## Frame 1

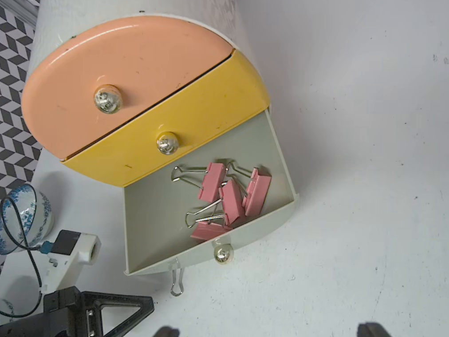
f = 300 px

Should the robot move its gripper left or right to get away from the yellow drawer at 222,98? right
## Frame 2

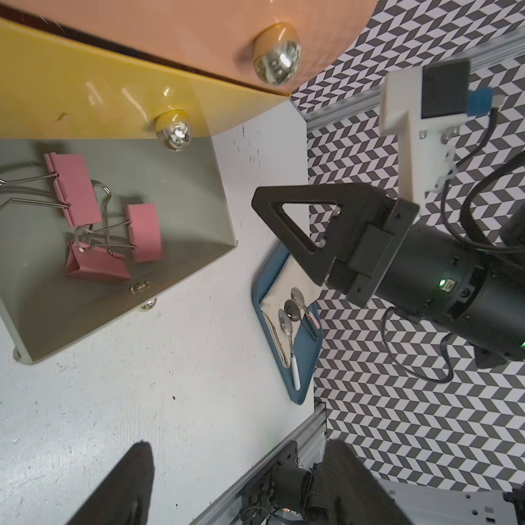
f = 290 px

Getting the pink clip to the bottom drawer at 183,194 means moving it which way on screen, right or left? right
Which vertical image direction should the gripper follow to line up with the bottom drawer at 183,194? up
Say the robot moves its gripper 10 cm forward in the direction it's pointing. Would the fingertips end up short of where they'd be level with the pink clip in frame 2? yes
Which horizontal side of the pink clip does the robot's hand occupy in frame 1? right
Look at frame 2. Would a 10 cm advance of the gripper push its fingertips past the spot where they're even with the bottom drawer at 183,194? no
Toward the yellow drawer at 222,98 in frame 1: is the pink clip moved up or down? up
